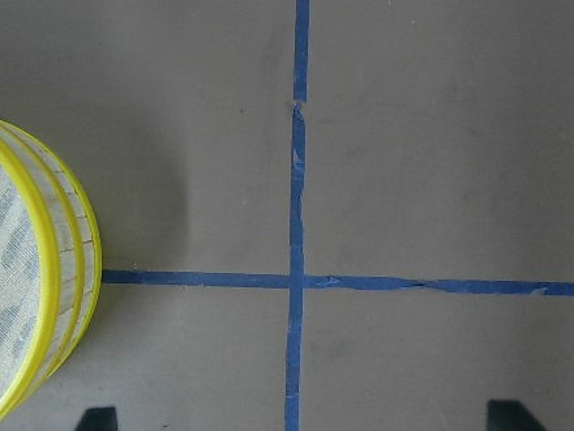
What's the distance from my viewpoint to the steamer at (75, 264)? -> 370 millimetres
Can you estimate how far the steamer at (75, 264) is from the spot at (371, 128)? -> 230 millimetres
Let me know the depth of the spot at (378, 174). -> 452 millimetres
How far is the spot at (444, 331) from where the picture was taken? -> 450 millimetres
